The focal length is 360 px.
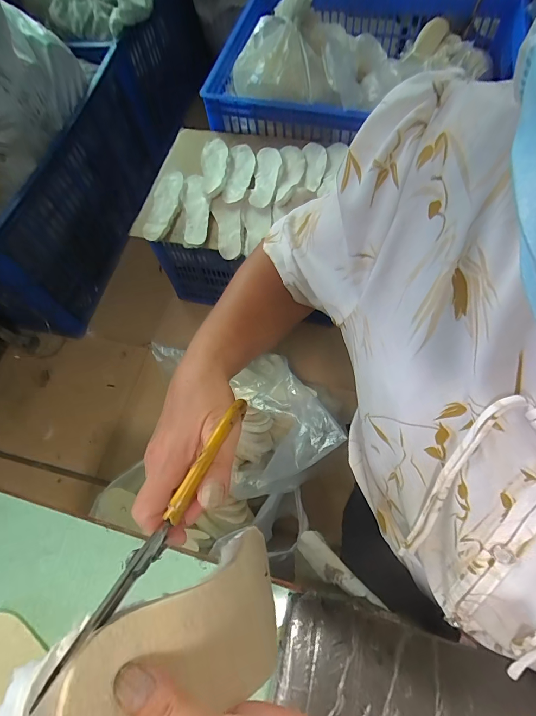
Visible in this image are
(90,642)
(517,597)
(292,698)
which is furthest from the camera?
(292,698)

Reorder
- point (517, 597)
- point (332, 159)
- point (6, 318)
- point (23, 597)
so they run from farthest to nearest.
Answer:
point (6, 318)
point (332, 159)
point (23, 597)
point (517, 597)

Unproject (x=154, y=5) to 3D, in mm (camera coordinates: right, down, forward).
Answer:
(-455, -1408, 1425)

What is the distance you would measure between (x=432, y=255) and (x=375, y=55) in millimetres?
1334

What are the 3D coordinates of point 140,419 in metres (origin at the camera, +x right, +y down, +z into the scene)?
(-0.506, 0.244, 1.410)

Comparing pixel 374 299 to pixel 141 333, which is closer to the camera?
pixel 374 299

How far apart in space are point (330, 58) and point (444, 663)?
1328 mm

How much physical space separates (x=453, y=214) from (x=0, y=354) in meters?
1.48

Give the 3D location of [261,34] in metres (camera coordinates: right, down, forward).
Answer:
(-0.019, -0.967, 1.066)

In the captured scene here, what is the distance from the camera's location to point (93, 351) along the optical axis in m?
1.30

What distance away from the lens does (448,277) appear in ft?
0.69

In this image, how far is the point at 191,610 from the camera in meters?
0.21

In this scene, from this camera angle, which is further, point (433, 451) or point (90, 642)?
point (433, 451)

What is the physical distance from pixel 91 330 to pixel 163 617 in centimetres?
140.5

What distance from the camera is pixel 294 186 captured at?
102.6cm

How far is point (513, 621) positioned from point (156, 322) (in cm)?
151.8

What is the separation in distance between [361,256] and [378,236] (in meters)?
0.02

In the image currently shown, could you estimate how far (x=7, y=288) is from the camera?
1121 millimetres

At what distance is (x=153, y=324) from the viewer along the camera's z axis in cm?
156.3

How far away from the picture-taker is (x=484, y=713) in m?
0.34

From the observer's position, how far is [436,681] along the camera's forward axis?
0.35m

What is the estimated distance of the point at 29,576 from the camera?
1.480ft
